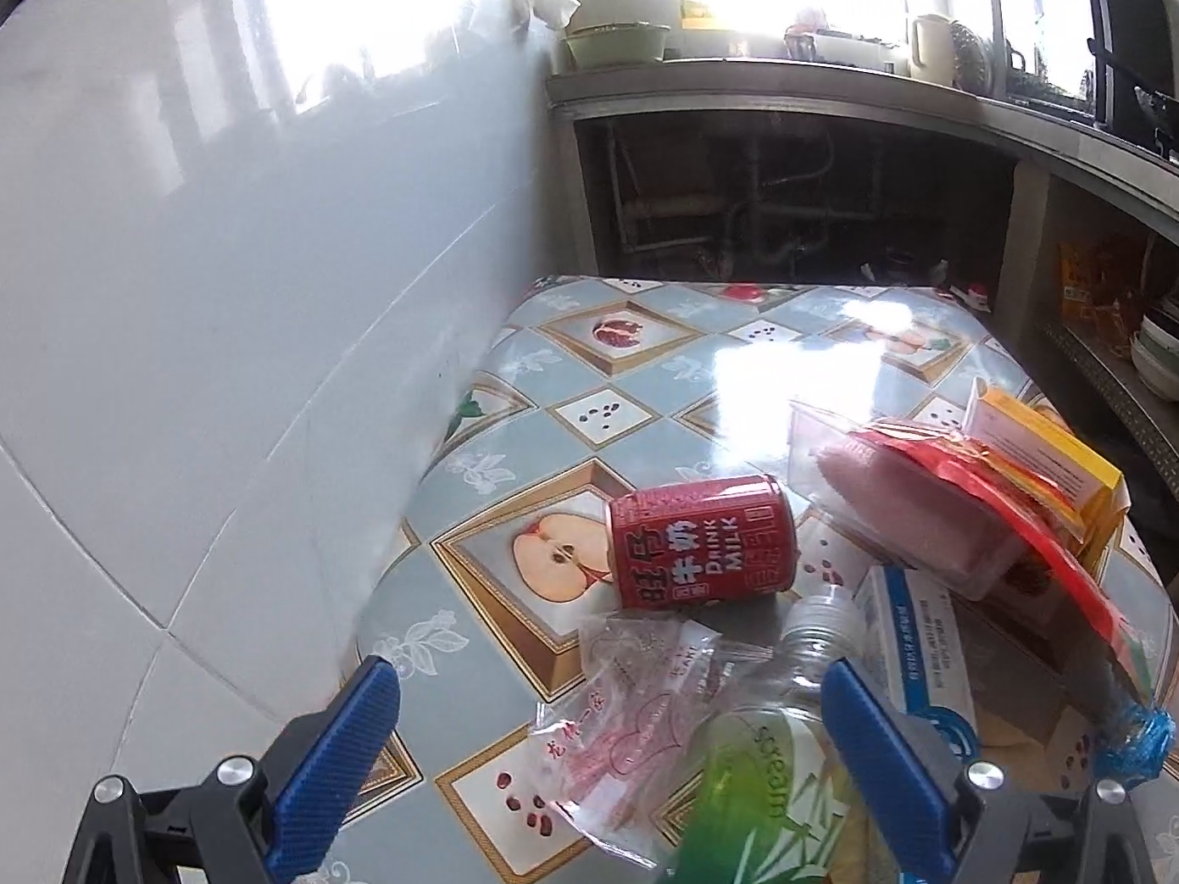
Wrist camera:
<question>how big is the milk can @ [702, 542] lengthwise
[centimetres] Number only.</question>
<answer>9.0</answer>
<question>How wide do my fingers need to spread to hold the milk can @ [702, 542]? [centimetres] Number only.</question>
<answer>6.1</answer>
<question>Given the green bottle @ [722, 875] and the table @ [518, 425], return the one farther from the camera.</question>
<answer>table</answer>
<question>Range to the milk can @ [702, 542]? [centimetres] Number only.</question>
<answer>24.1</answer>
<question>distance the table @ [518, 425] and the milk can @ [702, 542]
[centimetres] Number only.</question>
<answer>21.3</answer>
